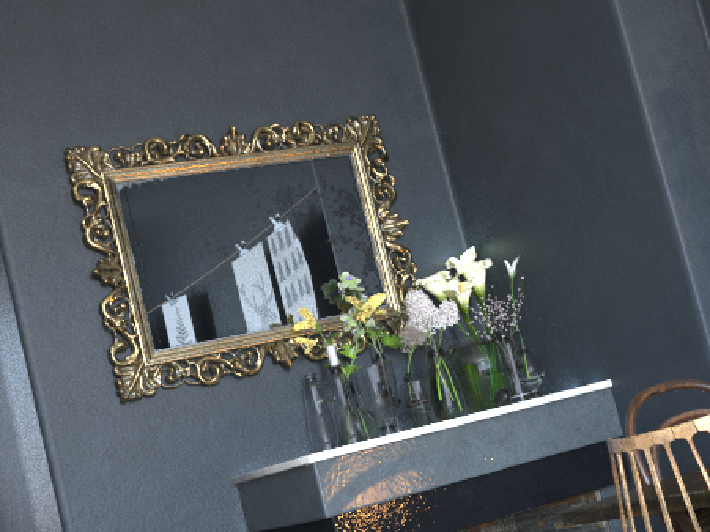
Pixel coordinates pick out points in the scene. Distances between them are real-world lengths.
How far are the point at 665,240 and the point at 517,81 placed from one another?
0.81 meters

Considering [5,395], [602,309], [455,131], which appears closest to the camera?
[602,309]

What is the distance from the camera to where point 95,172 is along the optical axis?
424 centimetres

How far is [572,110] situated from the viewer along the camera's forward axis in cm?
408

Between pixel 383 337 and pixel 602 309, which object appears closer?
pixel 602 309

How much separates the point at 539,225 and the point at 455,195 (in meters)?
0.50

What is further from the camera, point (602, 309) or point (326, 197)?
point (326, 197)

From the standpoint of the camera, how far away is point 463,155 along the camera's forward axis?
4.67m

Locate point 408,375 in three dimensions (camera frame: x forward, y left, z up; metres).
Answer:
(4.47, -0.17, -0.35)

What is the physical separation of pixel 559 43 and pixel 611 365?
3.18 ft

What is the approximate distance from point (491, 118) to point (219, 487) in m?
1.43

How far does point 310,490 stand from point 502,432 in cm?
59

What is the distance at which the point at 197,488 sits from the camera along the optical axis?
4182 mm

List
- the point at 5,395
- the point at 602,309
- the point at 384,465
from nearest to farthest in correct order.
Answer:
the point at 384,465, the point at 602,309, the point at 5,395

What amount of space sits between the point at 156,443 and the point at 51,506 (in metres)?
0.34

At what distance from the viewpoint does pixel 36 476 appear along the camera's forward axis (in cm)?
419

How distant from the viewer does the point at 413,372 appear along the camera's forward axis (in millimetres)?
4553

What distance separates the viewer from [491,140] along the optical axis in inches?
177

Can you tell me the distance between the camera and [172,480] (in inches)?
164

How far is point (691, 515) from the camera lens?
2159mm

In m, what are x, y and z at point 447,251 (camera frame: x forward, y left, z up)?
(4.71, -0.31, 0.05)

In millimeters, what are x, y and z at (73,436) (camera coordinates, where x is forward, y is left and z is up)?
(4075, 794, -486)

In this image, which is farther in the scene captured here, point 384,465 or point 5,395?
point 5,395
